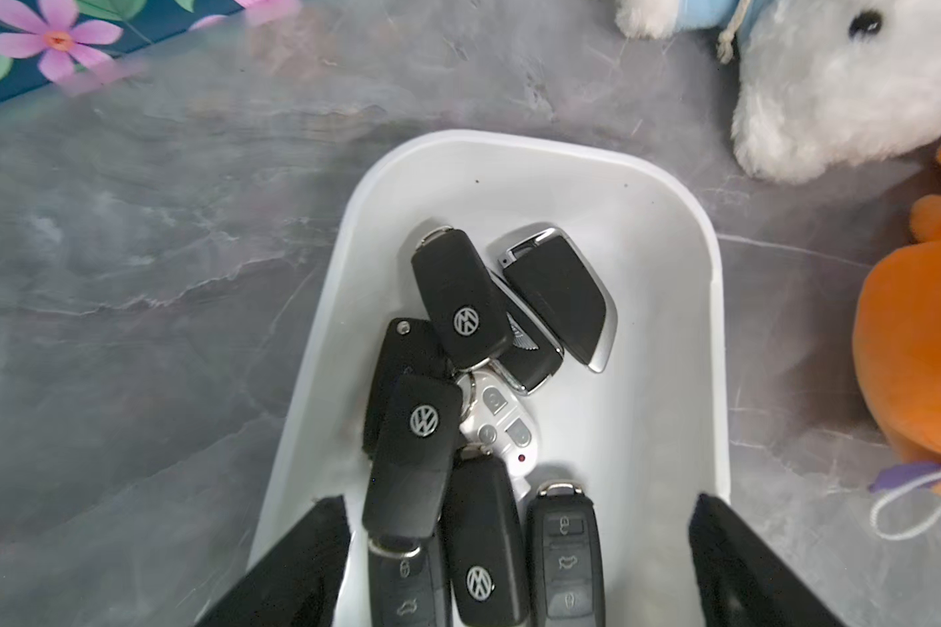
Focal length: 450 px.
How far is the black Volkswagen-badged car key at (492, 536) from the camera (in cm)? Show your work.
Physical span ≈ 3.4 cm
Opposite edges: (445, 545), (521, 532)
Apparent span = √((521 - 445)² + (545 - 532)²) = 77 px
Distance = focal length · physical span / apparent span = 450 · 3.4 / 77 = 19.9 cm
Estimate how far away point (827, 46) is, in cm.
22.8
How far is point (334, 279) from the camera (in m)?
0.185
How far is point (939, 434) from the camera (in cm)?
17.8
